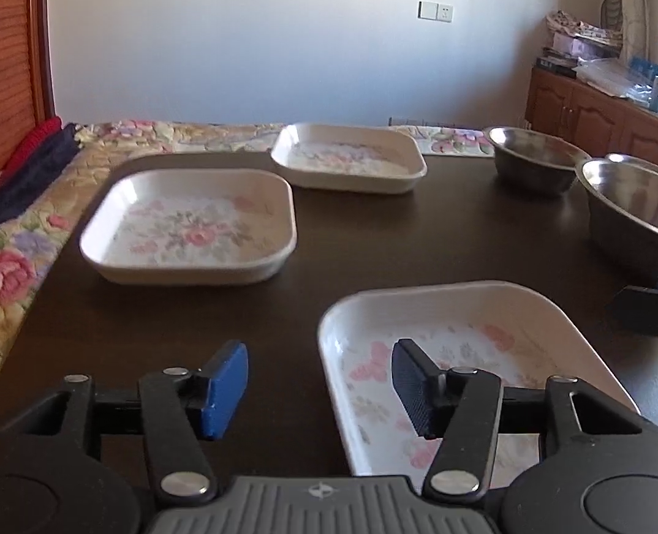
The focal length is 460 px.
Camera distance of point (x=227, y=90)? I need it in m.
It's roughly 2.021 m from the lens.
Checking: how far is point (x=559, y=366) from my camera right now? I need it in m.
It's 0.234 m away.
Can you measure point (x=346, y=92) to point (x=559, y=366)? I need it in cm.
My estimate is 208.2 cm.
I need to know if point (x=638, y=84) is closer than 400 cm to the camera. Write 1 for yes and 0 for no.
1
